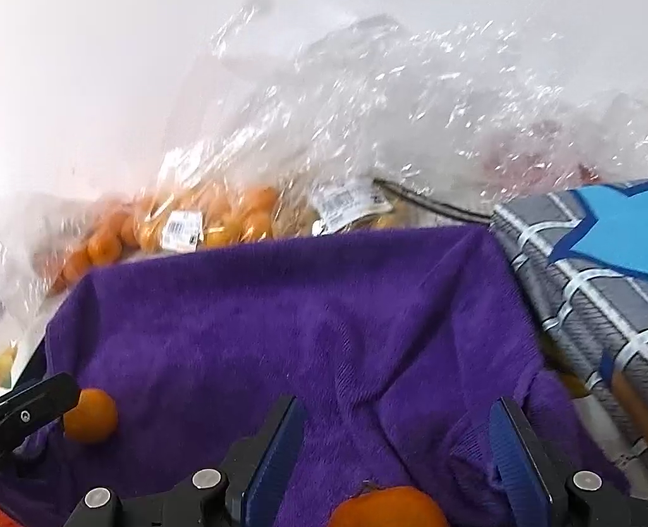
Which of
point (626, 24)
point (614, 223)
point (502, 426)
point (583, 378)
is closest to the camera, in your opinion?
point (502, 426)

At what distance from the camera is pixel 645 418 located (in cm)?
10.9

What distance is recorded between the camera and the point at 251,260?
267 mm

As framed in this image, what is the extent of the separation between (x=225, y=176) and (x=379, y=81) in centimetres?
16.6

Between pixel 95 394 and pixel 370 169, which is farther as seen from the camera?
pixel 370 169

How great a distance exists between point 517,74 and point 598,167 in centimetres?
11.2

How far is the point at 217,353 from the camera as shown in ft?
0.76

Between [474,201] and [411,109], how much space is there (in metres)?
0.11

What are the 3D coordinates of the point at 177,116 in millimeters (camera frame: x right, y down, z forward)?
(-168, -164, 395)

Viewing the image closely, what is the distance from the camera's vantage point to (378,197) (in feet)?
0.96

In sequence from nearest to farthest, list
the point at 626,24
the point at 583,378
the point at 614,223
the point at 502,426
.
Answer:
1. the point at 502,426
2. the point at 583,378
3. the point at 614,223
4. the point at 626,24

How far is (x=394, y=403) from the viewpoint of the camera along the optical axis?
174mm

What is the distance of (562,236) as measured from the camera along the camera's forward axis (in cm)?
17.6

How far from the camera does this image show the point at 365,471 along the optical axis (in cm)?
14.9

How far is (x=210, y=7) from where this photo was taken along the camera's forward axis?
13.00 inches

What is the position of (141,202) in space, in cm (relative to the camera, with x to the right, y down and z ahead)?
(-20.6, -7.1, 40.0)

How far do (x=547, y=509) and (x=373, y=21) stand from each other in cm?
38.4

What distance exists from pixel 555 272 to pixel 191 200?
318 millimetres

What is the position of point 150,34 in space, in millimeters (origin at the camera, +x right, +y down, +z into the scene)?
(-204, -254, 349)

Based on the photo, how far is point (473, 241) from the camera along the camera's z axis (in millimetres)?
218

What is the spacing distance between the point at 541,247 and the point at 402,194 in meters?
0.13

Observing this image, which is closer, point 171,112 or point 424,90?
point 424,90

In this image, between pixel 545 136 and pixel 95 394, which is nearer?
pixel 95 394
